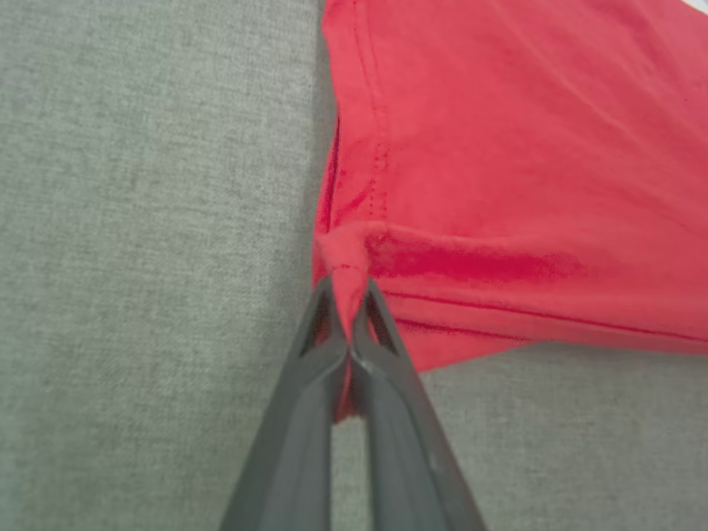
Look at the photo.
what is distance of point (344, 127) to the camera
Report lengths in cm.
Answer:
~14.4 cm.
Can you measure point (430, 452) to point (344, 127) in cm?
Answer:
~10.8 cm.
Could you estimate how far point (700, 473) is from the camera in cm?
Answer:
~15.1 cm.
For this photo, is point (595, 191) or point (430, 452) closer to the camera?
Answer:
Point (430, 452).
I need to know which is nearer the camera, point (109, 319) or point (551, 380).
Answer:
Point (109, 319).
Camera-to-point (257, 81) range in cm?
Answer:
~14.0 cm.
